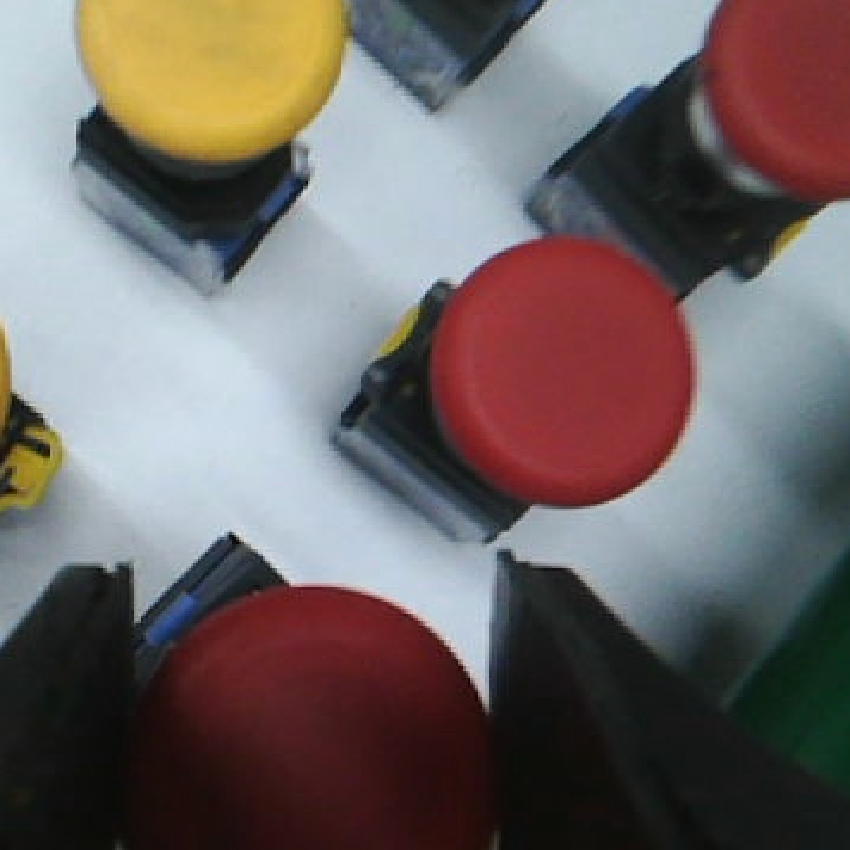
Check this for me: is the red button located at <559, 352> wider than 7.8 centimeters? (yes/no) no
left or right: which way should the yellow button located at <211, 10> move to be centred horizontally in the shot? right
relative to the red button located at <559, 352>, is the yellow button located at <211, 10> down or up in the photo up
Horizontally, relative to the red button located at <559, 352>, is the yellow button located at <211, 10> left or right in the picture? left
